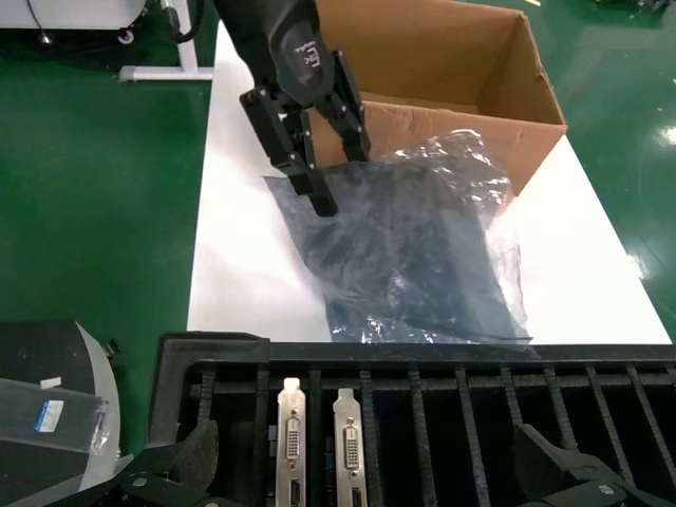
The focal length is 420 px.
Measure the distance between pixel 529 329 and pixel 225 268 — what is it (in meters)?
0.38

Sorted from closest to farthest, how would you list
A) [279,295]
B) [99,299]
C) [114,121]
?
[279,295] → [99,299] → [114,121]

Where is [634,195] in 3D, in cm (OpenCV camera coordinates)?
(123.6, -25.4, 172.1)

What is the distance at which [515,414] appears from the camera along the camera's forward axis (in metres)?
0.33

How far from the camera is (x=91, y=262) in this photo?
3.903ft

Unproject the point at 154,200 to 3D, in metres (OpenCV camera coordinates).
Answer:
(-0.599, -0.182, 1.332)

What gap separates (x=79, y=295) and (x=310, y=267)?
93.8cm

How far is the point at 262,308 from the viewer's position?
476 mm

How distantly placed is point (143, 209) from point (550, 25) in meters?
2.43

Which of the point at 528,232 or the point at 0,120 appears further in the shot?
the point at 0,120

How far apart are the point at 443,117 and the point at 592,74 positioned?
2.25 meters

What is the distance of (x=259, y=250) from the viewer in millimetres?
514

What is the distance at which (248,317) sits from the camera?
0.47 meters

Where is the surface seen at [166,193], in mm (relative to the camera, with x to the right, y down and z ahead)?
(-570, -205, 1353)

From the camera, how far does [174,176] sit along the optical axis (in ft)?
4.57

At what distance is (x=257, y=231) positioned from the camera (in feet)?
1.73

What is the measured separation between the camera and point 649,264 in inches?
60.66

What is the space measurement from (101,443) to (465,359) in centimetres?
75.4

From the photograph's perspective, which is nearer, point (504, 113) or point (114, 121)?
point (504, 113)

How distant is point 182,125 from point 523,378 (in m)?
1.51

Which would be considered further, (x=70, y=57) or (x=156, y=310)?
(x=70, y=57)

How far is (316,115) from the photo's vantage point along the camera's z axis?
44.4cm

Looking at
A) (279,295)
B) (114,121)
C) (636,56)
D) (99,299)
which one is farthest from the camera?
(636,56)
